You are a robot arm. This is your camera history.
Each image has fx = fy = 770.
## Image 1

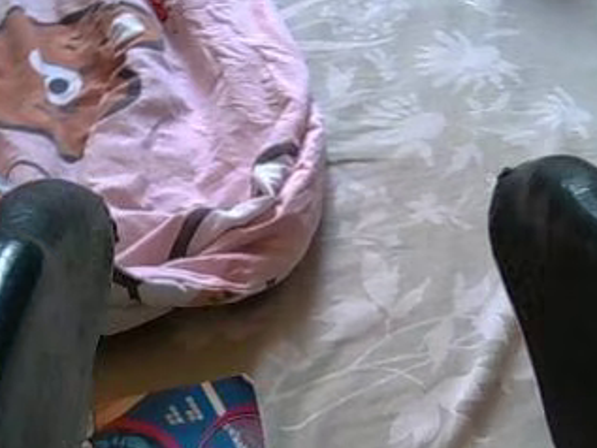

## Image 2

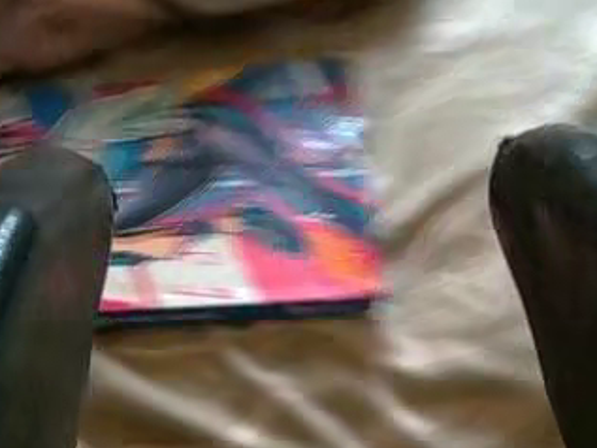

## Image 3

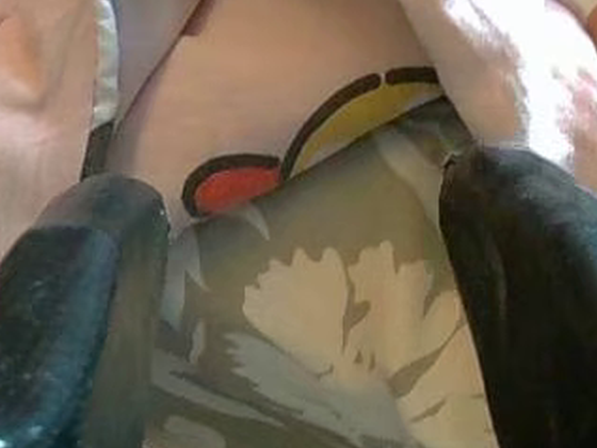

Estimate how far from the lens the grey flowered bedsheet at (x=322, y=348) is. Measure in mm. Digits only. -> 227
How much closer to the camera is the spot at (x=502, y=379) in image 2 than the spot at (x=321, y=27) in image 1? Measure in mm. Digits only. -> 368
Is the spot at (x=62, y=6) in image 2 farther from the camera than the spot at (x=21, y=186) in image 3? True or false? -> True.
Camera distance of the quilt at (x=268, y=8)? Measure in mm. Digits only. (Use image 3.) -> 207
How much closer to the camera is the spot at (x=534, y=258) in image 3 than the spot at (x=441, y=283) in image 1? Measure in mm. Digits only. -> 415
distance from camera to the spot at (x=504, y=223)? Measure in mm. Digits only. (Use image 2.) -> 100
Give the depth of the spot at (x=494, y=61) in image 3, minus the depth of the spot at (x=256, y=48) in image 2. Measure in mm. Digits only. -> -257
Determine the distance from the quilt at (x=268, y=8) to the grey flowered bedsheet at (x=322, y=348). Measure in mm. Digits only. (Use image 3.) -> 99
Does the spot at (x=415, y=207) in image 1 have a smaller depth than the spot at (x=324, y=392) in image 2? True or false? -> False.
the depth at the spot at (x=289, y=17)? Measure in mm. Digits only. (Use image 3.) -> 205
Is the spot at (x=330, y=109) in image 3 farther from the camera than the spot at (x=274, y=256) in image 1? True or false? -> False.
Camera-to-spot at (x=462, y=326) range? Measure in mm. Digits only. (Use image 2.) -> 356
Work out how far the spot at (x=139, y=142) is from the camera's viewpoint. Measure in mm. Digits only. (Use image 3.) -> 211
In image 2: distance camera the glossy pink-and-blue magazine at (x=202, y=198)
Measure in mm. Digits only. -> 373
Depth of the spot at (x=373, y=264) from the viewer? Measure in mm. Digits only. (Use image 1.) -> 498
